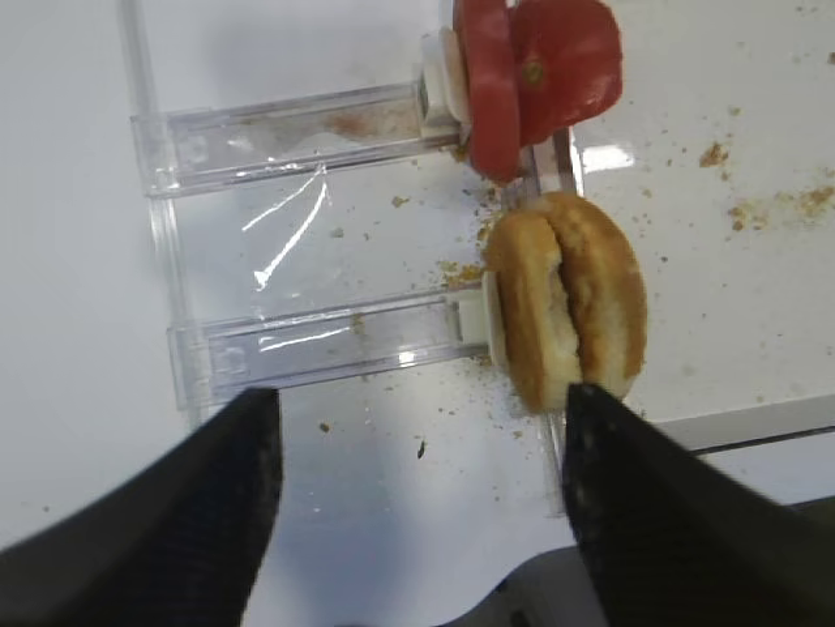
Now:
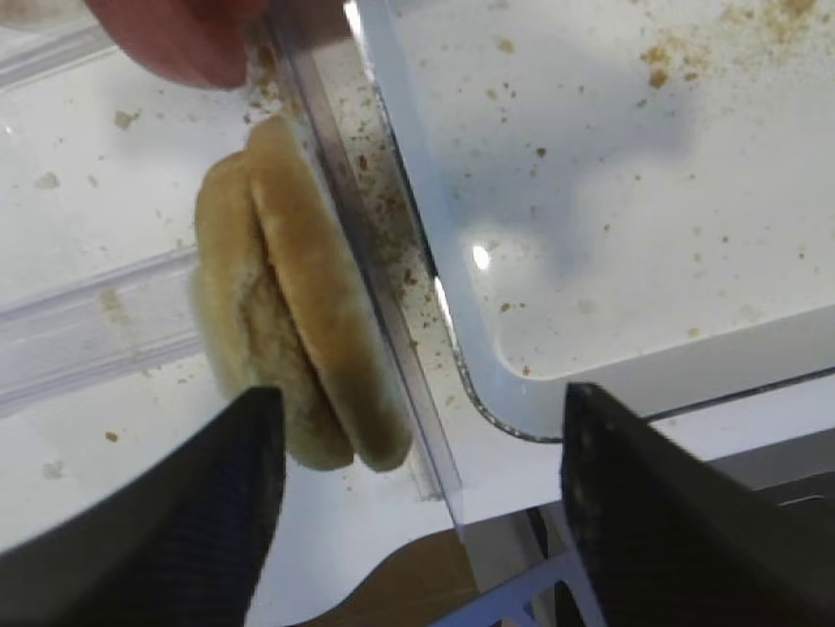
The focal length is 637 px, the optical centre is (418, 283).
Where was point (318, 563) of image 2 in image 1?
[459, 568]
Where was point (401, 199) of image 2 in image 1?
hidden
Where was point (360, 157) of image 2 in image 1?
hidden
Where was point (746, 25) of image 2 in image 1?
[789, 203]
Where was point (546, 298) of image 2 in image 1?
[659, 360]
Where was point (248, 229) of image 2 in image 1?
[555, 237]
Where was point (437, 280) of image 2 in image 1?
hidden
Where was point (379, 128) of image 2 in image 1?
hidden
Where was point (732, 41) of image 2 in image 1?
[781, 210]
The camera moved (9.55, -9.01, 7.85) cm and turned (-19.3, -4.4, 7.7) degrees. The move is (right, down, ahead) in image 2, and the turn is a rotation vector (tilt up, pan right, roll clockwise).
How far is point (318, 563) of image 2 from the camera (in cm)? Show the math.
Same point in image 1: (459, 568)
Lens distortion: small
Without the rotation = (459, 568) rotated by (19.3, 4.4, -7.7) degrees = (525, 328)
Shift in y = 328 − 563 = -235 px
Pixels from centre = 328 − 283 = 45 px
Depth = (focal length × move down − pixels from centre × move ahead) ÷ shift = (637 × (-9.01) − 45 × 7.85) ÷ (-235) = (-5739.37 − 353.25) ÷ (-235) = -6092.62 ÷ (-235) = 25.9 cm
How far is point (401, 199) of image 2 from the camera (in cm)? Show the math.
Same point in image 1: hidden, so can't triangulate
Depth ≈ 21.4 cm
